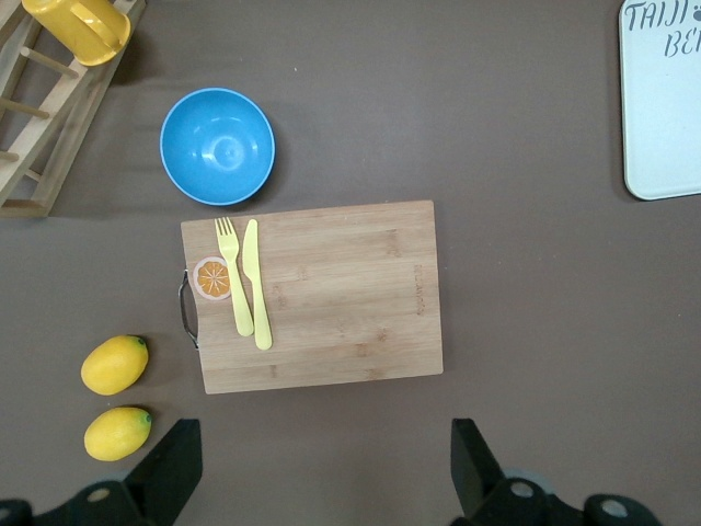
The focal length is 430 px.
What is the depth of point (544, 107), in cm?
55.3
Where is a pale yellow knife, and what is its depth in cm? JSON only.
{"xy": [252, 265], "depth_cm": 55.3}
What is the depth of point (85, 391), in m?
0.59
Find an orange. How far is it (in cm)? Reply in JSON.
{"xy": [210, 273], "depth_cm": 55.2}
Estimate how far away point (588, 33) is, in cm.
54.3
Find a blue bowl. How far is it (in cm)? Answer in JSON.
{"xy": [217, 141], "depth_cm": 53.4}
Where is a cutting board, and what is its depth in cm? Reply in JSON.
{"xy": [348, 273], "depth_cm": 56.1}
